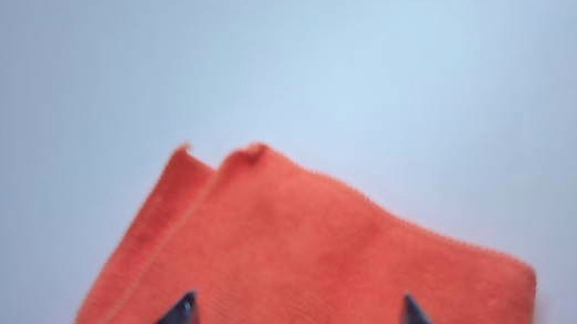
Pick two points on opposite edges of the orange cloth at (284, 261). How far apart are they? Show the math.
Real size: about 18.2 cm
Edges: (108, 261), (519, 261)
Size in pixels = 519 - 108 = 411 px
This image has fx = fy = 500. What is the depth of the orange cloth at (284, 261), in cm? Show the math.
Depth = focal length * real size / size in pixels = 500 * 18.2 / 411 = 22.1 cm
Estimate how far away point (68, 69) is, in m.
0.307
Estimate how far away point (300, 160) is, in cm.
26.6
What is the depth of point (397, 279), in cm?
21.5
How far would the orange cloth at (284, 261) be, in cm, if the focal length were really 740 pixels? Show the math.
Depth = focal length * real size / size in pixels = 740 * 18.2 / 411 = 32.8 cm
